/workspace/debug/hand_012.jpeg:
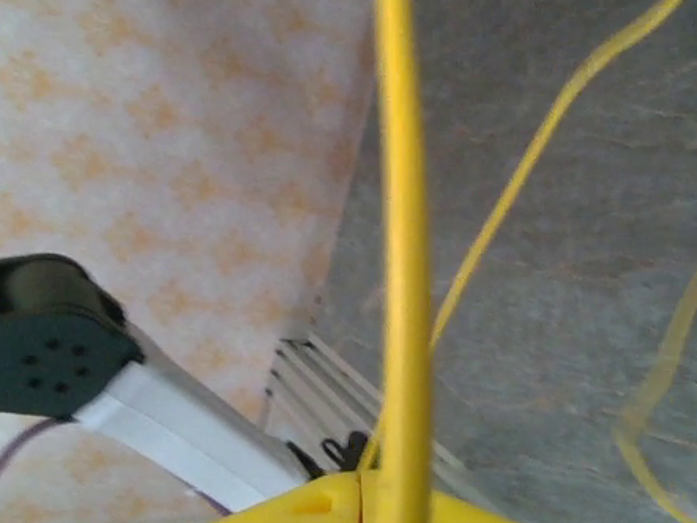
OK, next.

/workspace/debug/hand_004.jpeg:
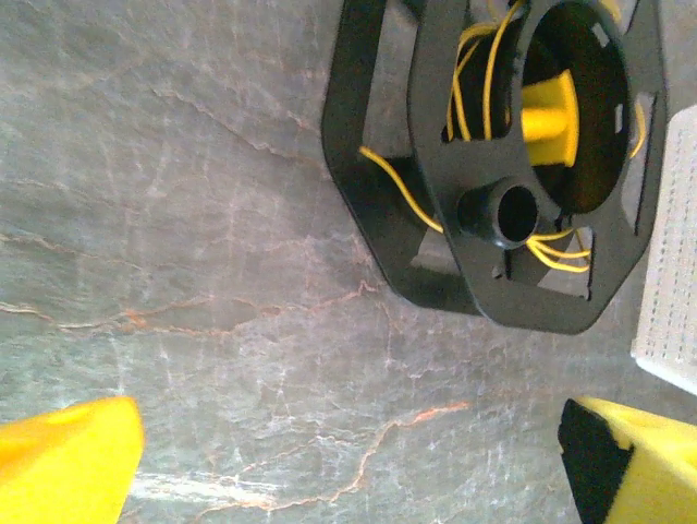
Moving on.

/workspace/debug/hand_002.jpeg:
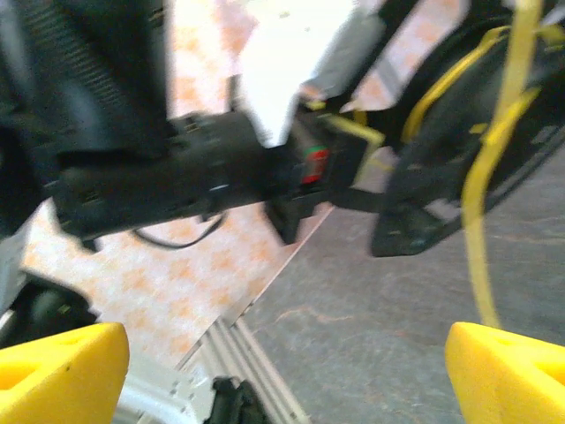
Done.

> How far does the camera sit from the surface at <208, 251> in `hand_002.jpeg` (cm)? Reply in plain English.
It's about 78.0 cm away.
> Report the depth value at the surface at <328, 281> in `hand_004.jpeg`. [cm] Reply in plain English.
Depth: 24.1 cm.
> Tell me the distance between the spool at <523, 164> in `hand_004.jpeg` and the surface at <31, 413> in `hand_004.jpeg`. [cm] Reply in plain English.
I'd say 24.9 cm.
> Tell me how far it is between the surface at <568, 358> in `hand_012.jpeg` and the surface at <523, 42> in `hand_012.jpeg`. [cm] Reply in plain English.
26.5 cm or so.
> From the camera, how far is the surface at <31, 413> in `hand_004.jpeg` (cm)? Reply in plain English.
Depth: 16.9 cm.
